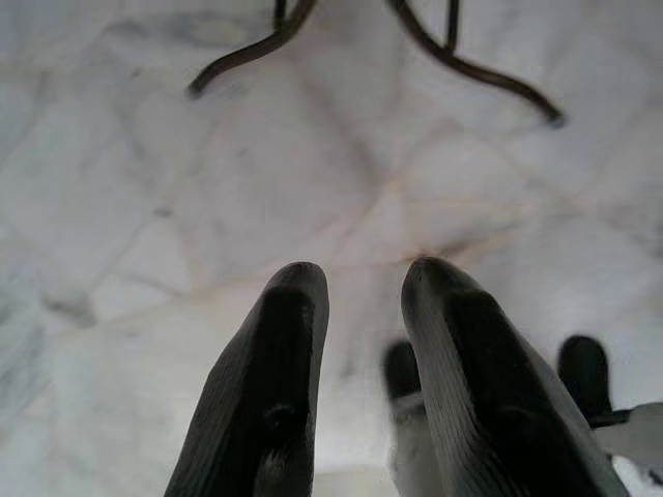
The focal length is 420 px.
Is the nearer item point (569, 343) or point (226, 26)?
point (569, 343)

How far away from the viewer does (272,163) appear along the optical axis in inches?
30.45

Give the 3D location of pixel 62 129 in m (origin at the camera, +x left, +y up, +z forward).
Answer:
(0.544, 0.238, 0.827)

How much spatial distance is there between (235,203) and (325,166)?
0.588 ft

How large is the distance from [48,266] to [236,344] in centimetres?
89.4

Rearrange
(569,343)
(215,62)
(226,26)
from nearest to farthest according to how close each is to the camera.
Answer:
(569,343) → (215,62) → (226,26)

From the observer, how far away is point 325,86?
0.79m

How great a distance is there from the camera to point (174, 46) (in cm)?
82.1

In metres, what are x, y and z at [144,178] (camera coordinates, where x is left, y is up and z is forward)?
(0.363, 0.134, 0.794)

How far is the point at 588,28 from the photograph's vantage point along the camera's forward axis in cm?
80.5

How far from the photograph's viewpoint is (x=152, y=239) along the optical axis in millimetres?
774

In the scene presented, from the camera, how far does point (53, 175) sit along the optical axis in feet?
2.69

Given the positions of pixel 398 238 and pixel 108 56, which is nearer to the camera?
pixel 398 238

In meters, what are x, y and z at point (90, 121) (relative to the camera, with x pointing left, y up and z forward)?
(0.484, 0.253, 0.822)

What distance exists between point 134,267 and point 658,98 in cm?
103.4

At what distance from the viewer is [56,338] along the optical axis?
0.77 m

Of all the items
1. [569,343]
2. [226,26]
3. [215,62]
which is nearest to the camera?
[569,343]

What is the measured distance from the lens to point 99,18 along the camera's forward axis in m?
0.85

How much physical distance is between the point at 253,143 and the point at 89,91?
14.23 inches

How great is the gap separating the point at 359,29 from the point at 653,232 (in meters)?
0.63

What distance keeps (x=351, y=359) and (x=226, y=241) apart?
0.30 m

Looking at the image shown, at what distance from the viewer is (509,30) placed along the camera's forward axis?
2.599 ft

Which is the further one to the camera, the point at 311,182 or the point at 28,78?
the point at 28,78
